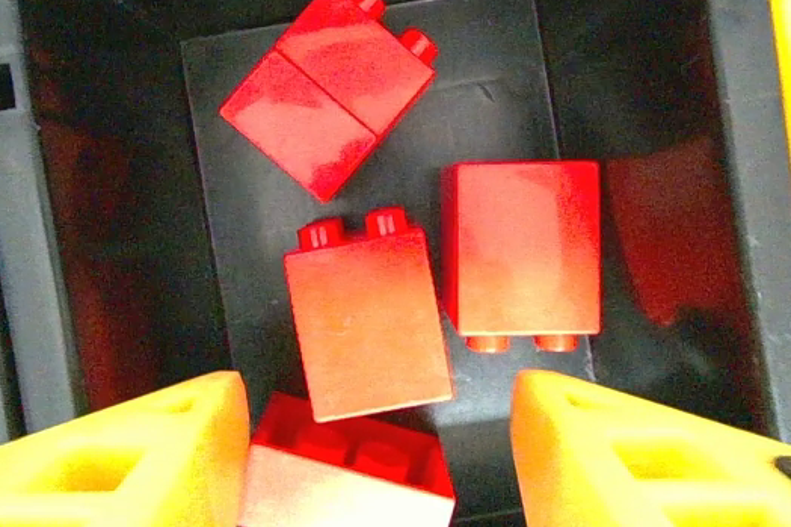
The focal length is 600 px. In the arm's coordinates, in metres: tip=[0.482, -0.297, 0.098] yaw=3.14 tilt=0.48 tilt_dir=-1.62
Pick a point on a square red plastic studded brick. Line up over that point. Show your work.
Square red plastic studded brick: at (521, 221)
Going straight down, the gripper lands at: (375, 347)
Gap right in the picture: about 0.032 m
Gap up in the picture: about 0.027 m
Picture right, in the arm's axes = (cos(yaw), sin(yaw)) = (cos(3.14), sin(3.14)) = (-1.000, 0.002)
Picture up, in the arm's axes = (-sin(yaw), cos(yaw)) = (-0.002, -1.000)
Move = gap right * picture right + gap up * picture up = 0.032 * (-1.000, 0.002) + 0.027 * (-0.002, -1.000) = (-0.032, -0.027) m
Target = tip + move = (0.482, -0.297) + (-0.032, -0.027) = (0.450, -0.324) m
Length of the move = sqrt((-0.032)^2 + (-0.027)^2) = 0.042 m
Lined up to begin with (within 0.02 m)? 0.042 >= 0.02, so no
